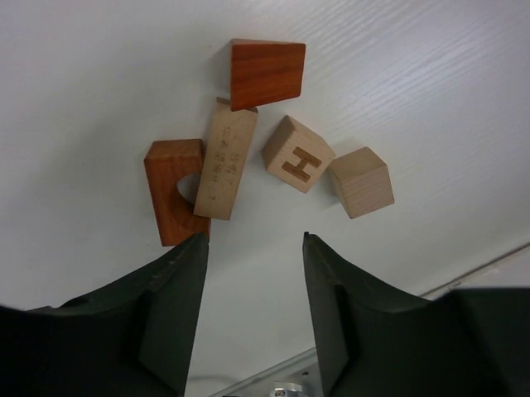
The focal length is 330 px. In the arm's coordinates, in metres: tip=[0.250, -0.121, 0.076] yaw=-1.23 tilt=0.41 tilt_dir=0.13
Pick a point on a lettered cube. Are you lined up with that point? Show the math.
Lettered cube: pixel (296, 156)
Where the gripper would land: (246, 177)
Gap right in the image ≈ 0.027 m
Gap up in the image ≈ 0.023 m
Image right, in the arm's axes = (cos(yaw), sin(yaw)) = (cos(-1.23), sin(-1.23)) = (0.334, -0.942)
Image up, in the arm's axes = (-sin(yaw), cos(yaw)) = (0.942, 0.334)
Move = gap right × image right + gap up × image up = 0.027 × (0.334, -0.942) + 0.023 × (0.942, 0.334) = (0.031, -0.018) m
Goal = tip + move = (0.250, -0.121) + (0.031, -0.018) = (0.281, -0.139) m
Distance to move = √(0.031² + (-0.018)²) = 0.036 m
Lined up (within 0.02 m)? 0.036 ≥ 0.02, so no
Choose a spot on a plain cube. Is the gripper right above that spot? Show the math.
Plain cube: pixel (359, 174)
Where the gripper would land: (246, 177)
Gap right in the image ≈ 0.066 m
Gap up in the image ≈ 0.010 m
Image right, in the arm's axes = (cos(yaw), sin(yaw)) = (cos(-1.23), sin(-1.23)) = (0.334, -0.942)
Image up, in the arm's axes = (-sin(yaw), cos(yaw)) = (0.942, 0.334)
Move = gap right × image right + gap up × image up = 0.066 × (0.334, -0.942) + 0.010 × (0.942, 0.334) = (0.031, -0.059) m
Goal = tip + move = (0.250, -0.121) + (0.031, -0.059) = (0.281, -0.180) m
Distance to move = √(0.031² + (-0.059)²) = 0.067 m
Lined up (within 0.02 m)? 0.067 ≥ 0.02, so no
